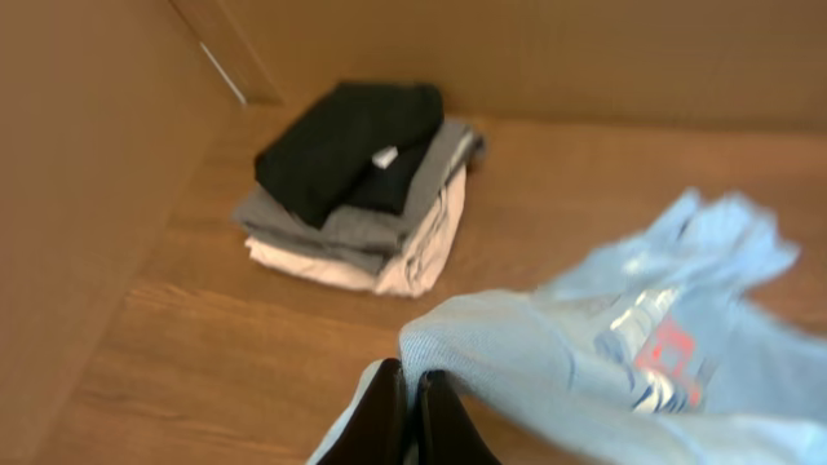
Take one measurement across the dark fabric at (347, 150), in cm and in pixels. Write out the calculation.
Real size ≈ 23.7 cm
Endpoints: (285, 208), (418, 85)
Size in pixels = √((418 − 285)² + (208 − 85)²) = 181 px
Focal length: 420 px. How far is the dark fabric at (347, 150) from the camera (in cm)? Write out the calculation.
Depth = focal length × real size ÷ size in pixels = 420 × 23.7 ÷ 181 = 55.0 cm
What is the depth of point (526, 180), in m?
0.616
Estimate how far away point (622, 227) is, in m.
0.554
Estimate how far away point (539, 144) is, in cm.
64.1
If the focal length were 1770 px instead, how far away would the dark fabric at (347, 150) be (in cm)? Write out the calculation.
Depth = focal length × real size ÷ size in pixels = 1770 × 23.7 ÷ 181 = 231.8 cm
